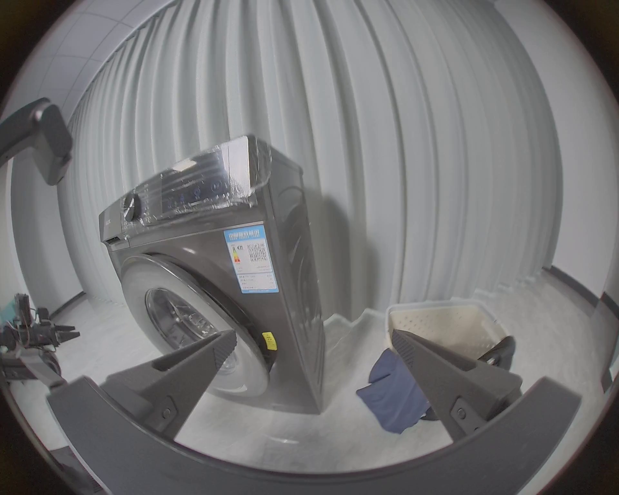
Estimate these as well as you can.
1. What's the depth of pixel x=249, y=389 in this frame, in cm? Number only.
33.6
2. Give the depth of the basket near x=450, y=322 relative to the camera. Answer in cm. Number only.
47.8
3. Find the depth of the blue garment near x=393, y=390. Answer in cm. Number only.
30.0
